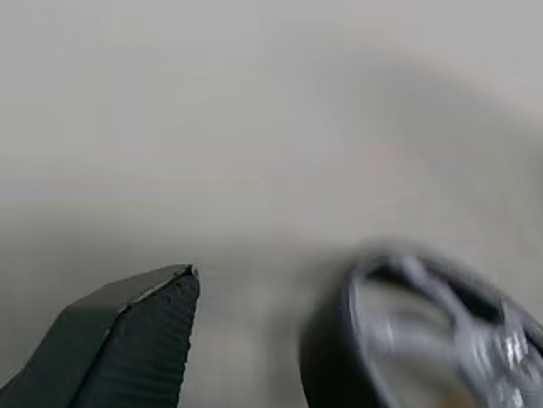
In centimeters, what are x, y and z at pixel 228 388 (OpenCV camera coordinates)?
(-0.9, 3.7, 13.3)

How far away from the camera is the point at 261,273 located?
159mm

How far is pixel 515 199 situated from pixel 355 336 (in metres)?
0.125

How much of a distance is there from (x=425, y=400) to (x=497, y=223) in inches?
3.16

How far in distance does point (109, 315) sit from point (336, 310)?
0.178ft

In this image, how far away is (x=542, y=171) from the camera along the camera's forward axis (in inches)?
9.16

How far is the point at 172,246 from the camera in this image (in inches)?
6.07

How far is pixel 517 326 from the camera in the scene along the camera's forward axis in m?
0.155

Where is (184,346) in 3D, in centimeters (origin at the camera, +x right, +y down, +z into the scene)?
(-1.3, 2.1, 9.9)

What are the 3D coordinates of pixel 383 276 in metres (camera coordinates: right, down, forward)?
(0.025, 0.016, 0.144)

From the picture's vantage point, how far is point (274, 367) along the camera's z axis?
0.142 meters

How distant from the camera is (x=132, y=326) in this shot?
78 mm

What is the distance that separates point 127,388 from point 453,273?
0.104 m

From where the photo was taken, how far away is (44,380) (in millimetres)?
68

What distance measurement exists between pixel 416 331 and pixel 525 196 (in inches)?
4.46

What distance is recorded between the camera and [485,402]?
12.1cm

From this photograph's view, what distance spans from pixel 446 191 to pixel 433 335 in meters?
0.085

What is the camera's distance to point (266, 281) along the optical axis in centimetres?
15.8
